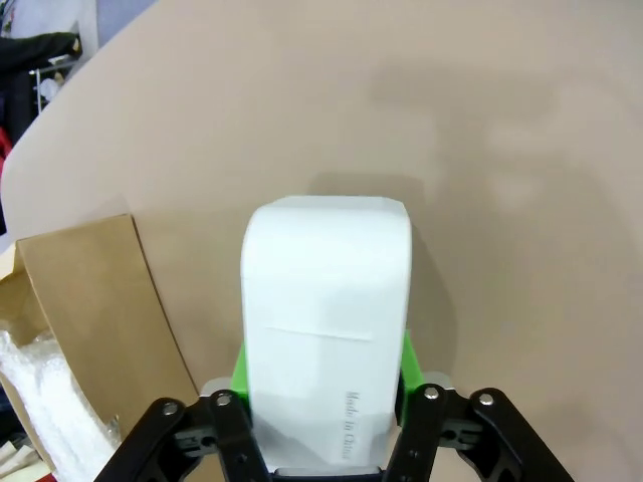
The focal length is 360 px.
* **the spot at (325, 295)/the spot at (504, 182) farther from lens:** The spot at (504, 182).
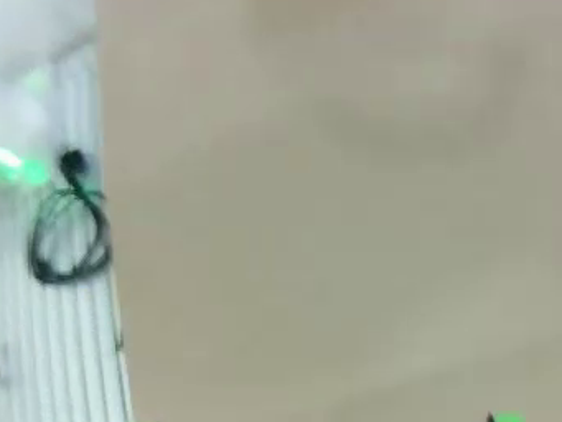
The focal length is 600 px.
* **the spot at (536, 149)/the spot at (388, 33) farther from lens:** The spot at (388, 33).
